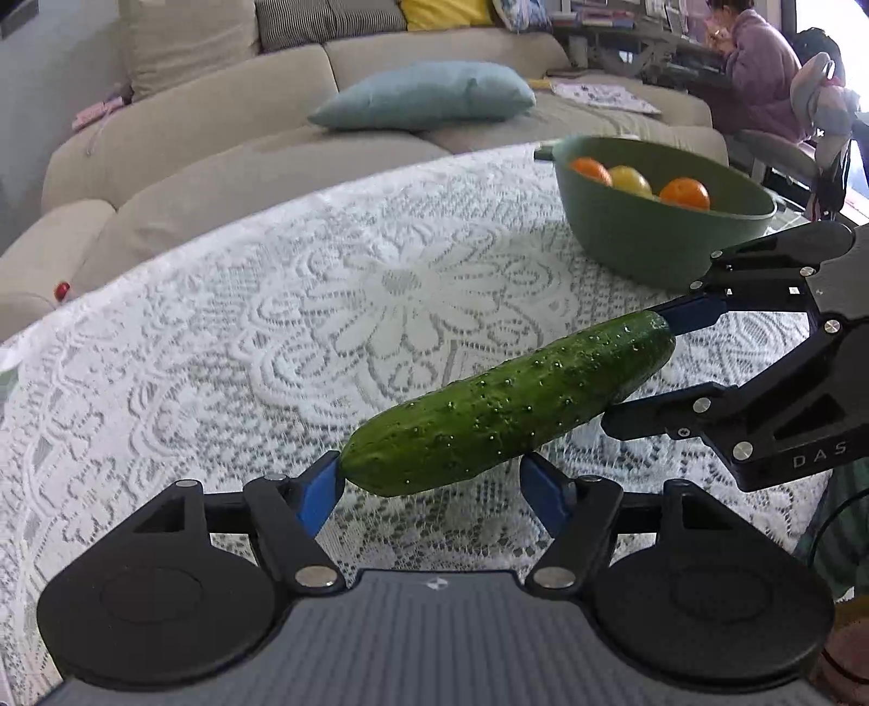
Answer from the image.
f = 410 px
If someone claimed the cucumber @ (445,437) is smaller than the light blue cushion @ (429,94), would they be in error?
no
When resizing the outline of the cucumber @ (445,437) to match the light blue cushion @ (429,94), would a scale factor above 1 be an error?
no
